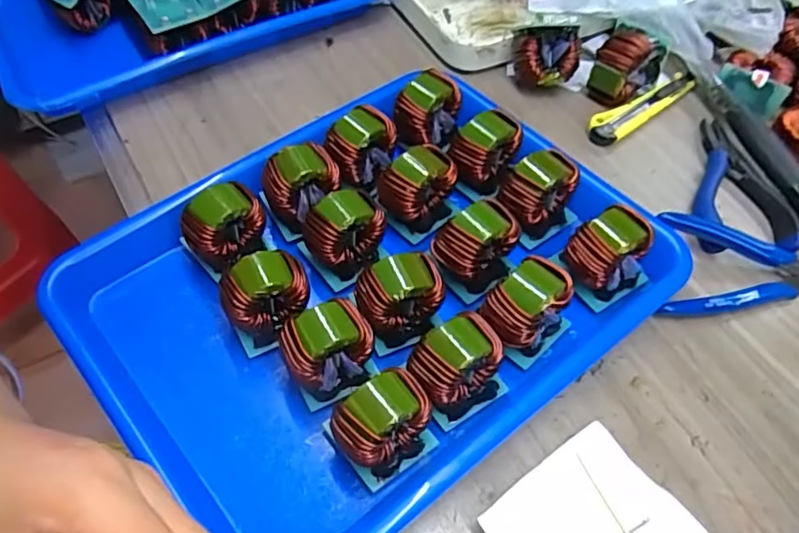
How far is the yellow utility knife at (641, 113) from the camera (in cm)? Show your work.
Opposite edges: (588, 136), (695, 80)
True size parallel to the image plane ≈ 9.5 cm
Apparent size = sqrt((695 - 588)^2 + (136 - 80)^2) = 121 px
Focal length ≈ 590 px
Distance = focal length * true size / apparent size = 590 * 9.5 / 121 = 46.3 cm
